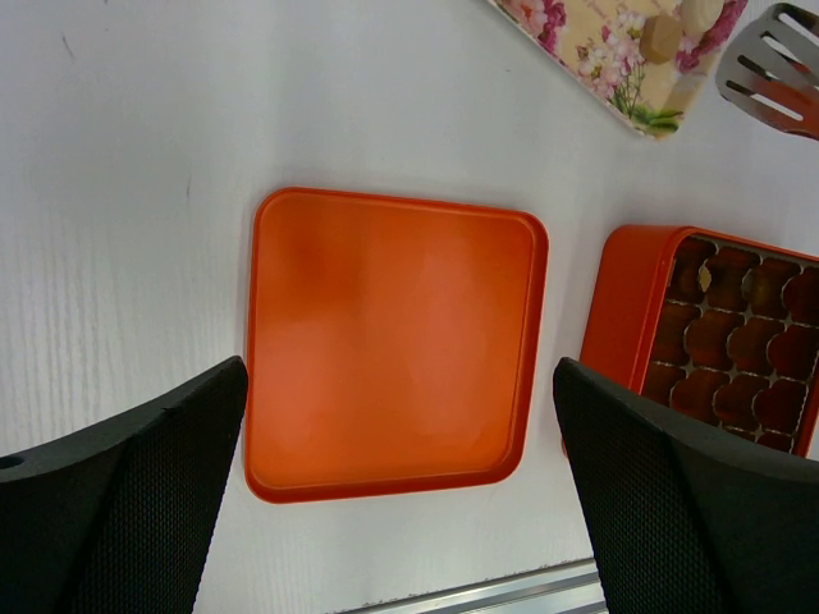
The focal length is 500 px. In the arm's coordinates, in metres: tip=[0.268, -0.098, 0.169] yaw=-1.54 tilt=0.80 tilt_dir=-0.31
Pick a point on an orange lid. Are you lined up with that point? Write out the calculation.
Orange lid: at (397, 306)
Where the gripper would land if lowered vertically: (315, 308)
Offset right in the image ~ 0.050 m
Offset up in the image ~ -0.002 m
Image right, in the arm's axes = (cos(yaw), sin(yaw)) = (cos(-1.54), sin(-1.54)) = (0.031, -1.000)
Image up, in the arm's axes = (-sin(yaw), cos(yaw)) = (1.000, 0.031)
Move = offset right * image right + offset up * image up = 0.050 * (0.031, -1.000) + (-0.002) * (1.000, 0.031) = (0.000, -0.050) m
New position = tip + move = (0.268, -0.098) + (0.000, -0.050) = (0.268, -0.148) m
Length of the move = sqrt(0.000**2 + (-0.050)**2) = 0.050 m
Lined up (within 0.02 m)? 0.050 >= 0.02, so no
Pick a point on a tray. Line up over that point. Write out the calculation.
Tray: at (590, 35)
Where the gripper would land if lowered vertically: (315, 308)
Offset right in the image ~ 0.177 m
Offset up in the image ~ 0.171 m
Image right, in the arm's axes = (cos(yaw), sin(yaw)) = (cos(-1.54), sin(-1.54)) = (0.031, -1.000)
Image up, in the arm's axes = (-sin(yaw), cos(yaw)) = (1.000, 0.031)
Move = offset right * image right + offset up * image up = 0.177 * (0.031, -1.000) + 0.171 * (1.000, 0.031) = (0.176, -0.172) m
New position = tip + move = (0.268, -0.098) + (0.176, -0.172) = (0.444, -0.270) m
Length of the move = sqrt(0.176**2 + (-0.172)**2) = 0.246 m
Lined up before moving (within 0.02 m)? 0.246 >= 0.02, so no
